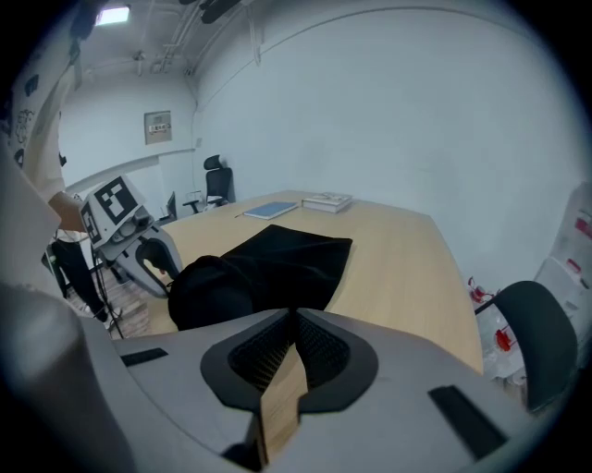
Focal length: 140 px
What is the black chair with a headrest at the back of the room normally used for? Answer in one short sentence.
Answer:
It is normally used for sitting on, often while working at a desk.
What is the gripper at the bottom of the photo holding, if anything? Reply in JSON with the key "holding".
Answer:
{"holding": "nothing"}
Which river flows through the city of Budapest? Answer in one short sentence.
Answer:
The Danube flows through Budapest.
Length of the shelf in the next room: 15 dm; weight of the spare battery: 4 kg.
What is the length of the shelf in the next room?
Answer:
15 dm
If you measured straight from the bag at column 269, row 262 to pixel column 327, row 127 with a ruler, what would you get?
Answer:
98.5 centimeters
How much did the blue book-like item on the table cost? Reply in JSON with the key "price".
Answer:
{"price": "can't tell from the photo"}
